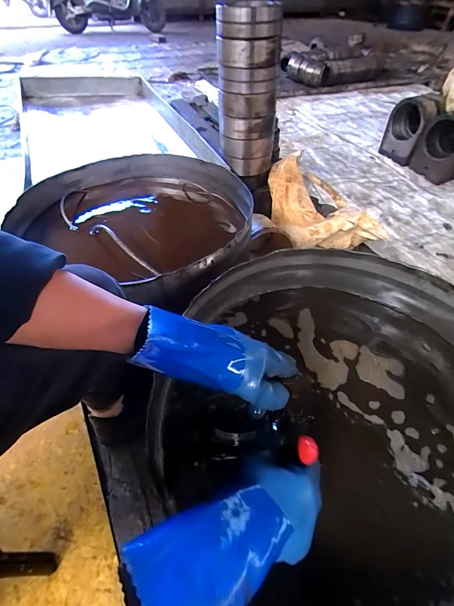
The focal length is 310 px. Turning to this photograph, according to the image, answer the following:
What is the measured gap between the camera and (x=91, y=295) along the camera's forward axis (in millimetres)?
316

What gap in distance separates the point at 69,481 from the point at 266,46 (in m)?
1.062

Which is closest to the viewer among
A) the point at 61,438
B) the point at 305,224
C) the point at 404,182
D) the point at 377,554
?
the point at 377,554

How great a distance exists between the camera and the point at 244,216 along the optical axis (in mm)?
765

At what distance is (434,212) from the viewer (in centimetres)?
116.0

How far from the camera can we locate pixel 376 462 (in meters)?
0.426

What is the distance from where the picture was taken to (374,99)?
5.436ft

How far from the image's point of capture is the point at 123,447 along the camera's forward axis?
0.672m

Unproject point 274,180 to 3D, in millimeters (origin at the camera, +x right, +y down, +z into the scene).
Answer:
(163, -421, 1054)

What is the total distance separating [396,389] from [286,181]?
71.6 cm

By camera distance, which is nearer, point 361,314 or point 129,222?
point 361,314

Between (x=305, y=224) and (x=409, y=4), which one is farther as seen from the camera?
(x=409, y=4)

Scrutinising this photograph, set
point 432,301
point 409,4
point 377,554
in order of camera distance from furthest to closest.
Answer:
point 409,4 → point 432,301 → point 377,554

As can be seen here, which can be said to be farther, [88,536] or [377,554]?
[88,536]

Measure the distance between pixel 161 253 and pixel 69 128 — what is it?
1133 mm

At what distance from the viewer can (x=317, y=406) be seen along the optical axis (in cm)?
47.3

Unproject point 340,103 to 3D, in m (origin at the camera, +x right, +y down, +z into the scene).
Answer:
(0.584, -1.030, 1.578)

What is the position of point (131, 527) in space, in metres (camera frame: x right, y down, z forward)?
(-0.184, 0.433, 0.589)

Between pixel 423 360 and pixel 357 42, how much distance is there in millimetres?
2021

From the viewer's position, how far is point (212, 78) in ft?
6.897

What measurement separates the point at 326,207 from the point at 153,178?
2.008 feet

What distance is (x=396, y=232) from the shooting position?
111.0cm

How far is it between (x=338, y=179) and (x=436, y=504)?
1.217 m
